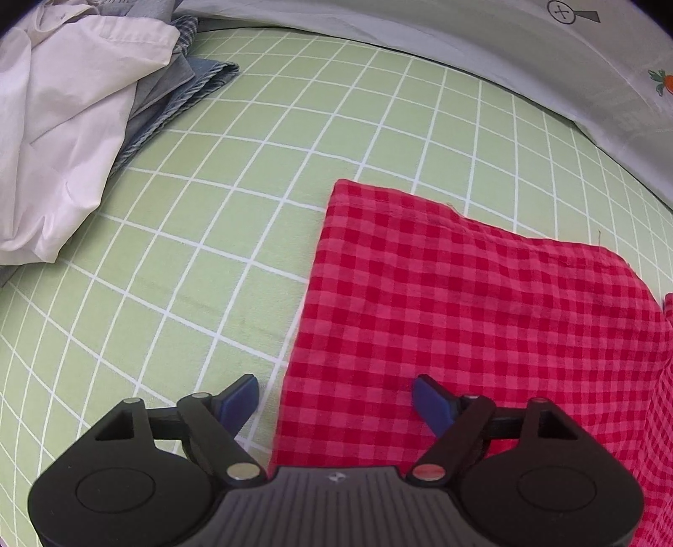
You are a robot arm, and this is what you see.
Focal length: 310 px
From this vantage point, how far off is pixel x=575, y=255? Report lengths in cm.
That's 16.8cm.

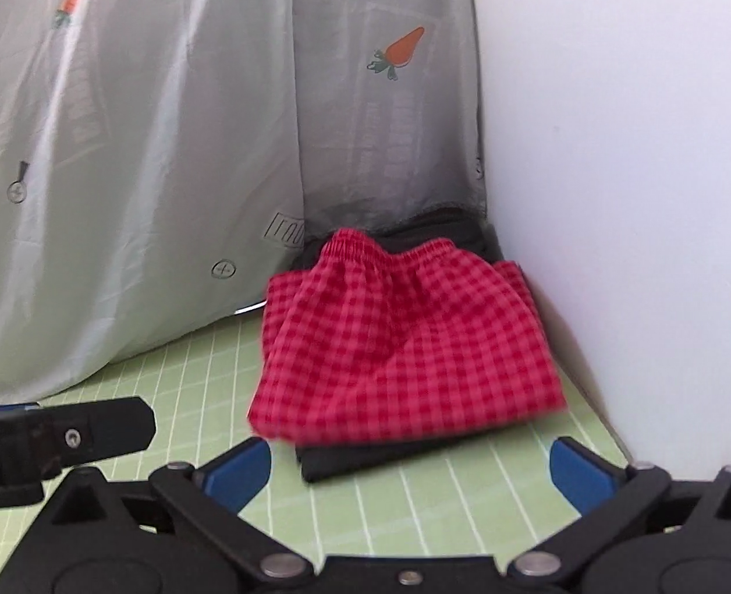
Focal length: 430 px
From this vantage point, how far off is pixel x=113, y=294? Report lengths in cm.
That's 45.4cm.

